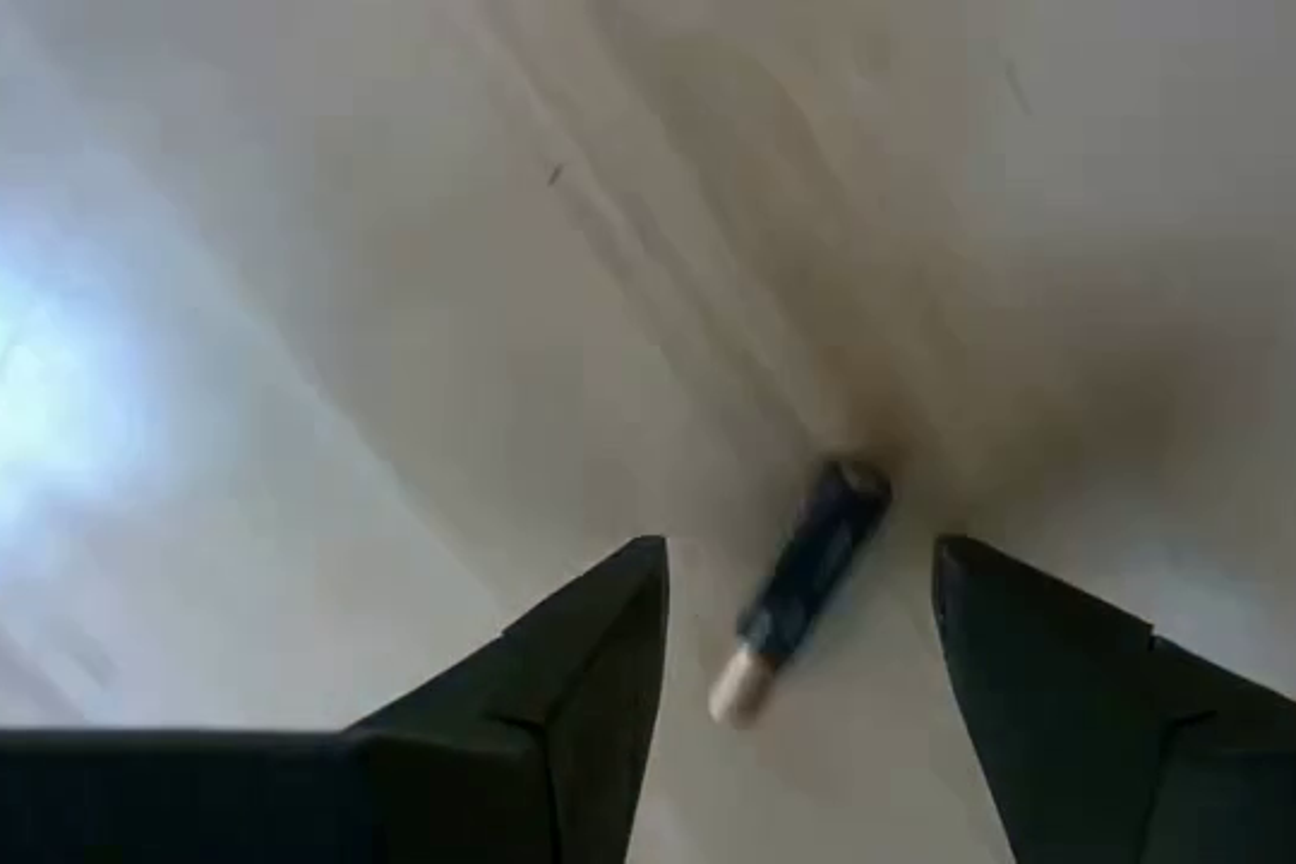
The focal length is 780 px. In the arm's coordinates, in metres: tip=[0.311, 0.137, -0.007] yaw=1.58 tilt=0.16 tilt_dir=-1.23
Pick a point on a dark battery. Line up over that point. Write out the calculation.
Dark battery: at (805, 584)
Going straight down, the gripper lands at: (814, 574)
Error right in the picture ~ -0.001 m
Error up in the picture ~ -0.001 m
Picture right, in the arm's axes = (cos(yaw), sin(yaw)) = (cos(1.58), sin(1.58)) = (-0.009, 1.000)
Picture up, in the arm's axes = (-sin(yaw), cos(yaw)) = (-1.000, -0.009)
Move = error right * picture right + error up * picture up = -0.001 * (-0.009, 1.000) + (-0.001) * (-1.000, -0.009) = (0.001, -0.001) m
Goal = tip + move = (0.311, 0.137) + (0.001, -0.001) = (0.312, 0.136) m
Length of the move = sqrt(0.001**2 + (-0.001)**2) = 0.001 m
Lined up to begin with (within 0.02 m)? 0.001 < 0.02, so yes
